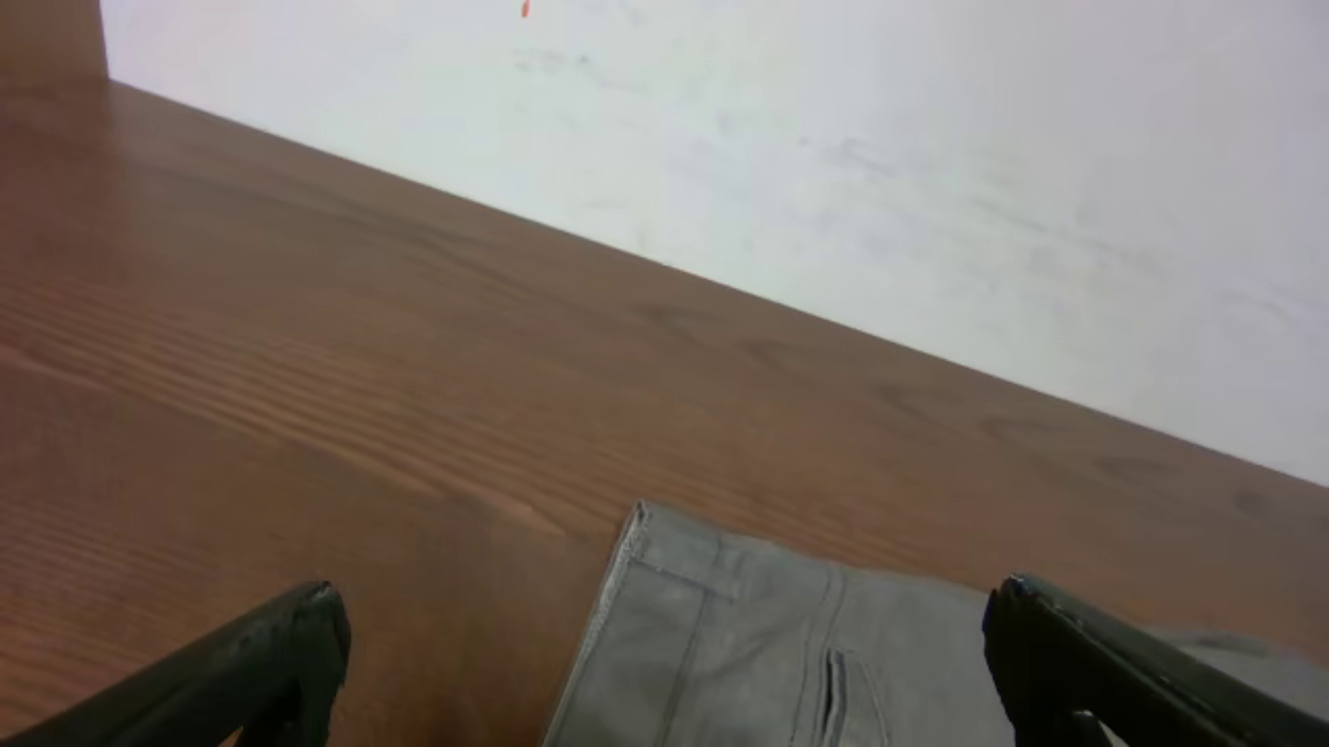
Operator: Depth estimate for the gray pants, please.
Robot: 294 mm
